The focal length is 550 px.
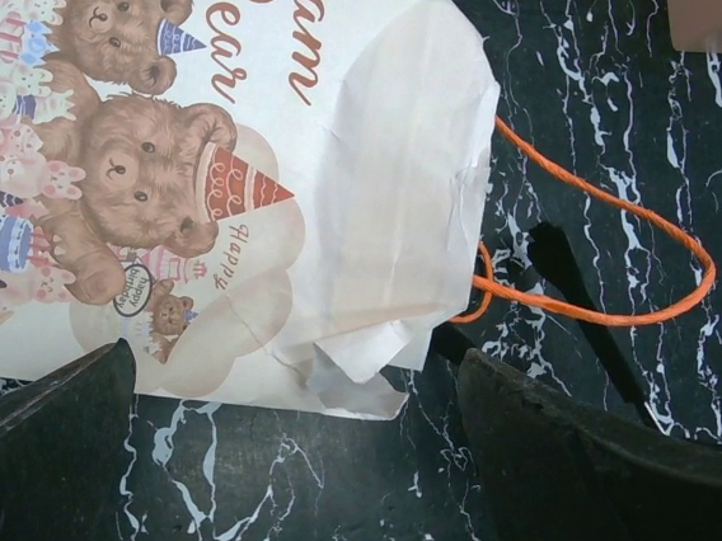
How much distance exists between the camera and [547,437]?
0.313 feet

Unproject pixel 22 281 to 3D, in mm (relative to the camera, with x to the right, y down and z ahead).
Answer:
(-117, 4, 177)

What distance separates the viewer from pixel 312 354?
0.217 metres

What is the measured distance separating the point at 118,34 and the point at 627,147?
1.240ft

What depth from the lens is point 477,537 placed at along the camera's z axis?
364 mm

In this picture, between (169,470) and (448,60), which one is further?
(169,470)

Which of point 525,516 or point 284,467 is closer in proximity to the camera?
point 525,516

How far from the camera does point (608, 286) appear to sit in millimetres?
420

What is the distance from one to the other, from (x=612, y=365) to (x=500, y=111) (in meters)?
0.199

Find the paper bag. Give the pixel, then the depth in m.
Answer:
(151, 192), 0.194 m

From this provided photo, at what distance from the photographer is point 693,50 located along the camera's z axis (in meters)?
0.468

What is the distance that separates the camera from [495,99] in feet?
0.714

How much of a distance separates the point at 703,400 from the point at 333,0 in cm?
41.0

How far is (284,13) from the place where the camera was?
8.25 inches

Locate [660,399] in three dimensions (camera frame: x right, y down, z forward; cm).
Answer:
(22.1, 9.7, 43.0)

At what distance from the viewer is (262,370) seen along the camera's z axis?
213 millimetres

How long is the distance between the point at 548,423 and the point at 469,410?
47mm

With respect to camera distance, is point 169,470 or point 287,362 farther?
point 169,470
